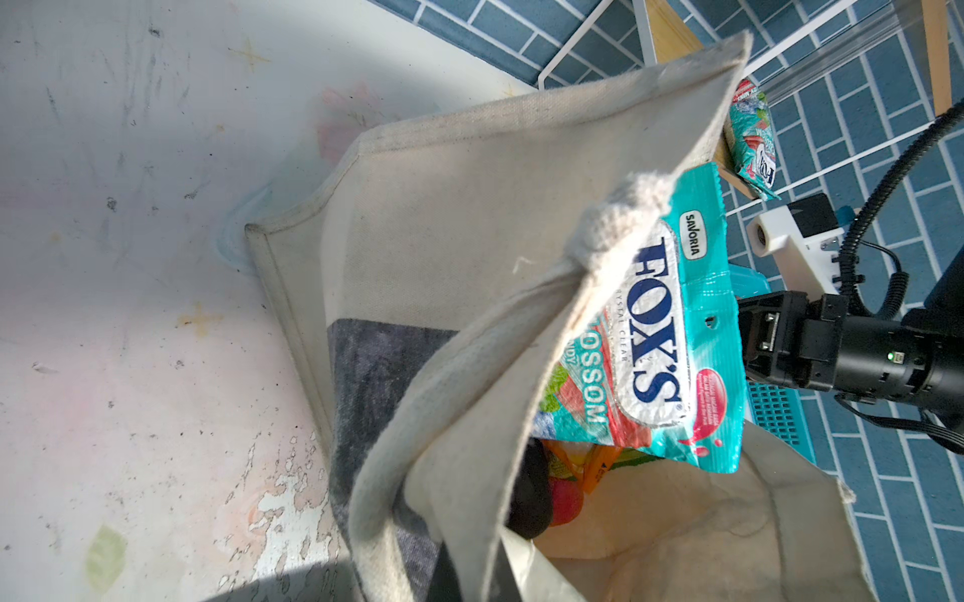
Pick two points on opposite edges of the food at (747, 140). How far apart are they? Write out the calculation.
Physical span ≈ 6.1 cm
Endpoints: (727, 143), (773, 137)
Span in the image = √((773 - 727)² + (143 - 137)²) = 46 px
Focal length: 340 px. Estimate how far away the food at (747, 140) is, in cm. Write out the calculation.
Distance from the camera = focal length × physical span / span in the image = 340 × 6.1 / 46 = 45.1 cm
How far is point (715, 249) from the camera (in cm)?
14.2
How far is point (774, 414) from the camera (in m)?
0.660
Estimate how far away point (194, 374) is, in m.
0.232
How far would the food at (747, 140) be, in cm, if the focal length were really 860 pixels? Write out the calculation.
Distance from the camera = focal length × physical span / span in the image = 860 × 6.1 / 46 = 114.0 cm
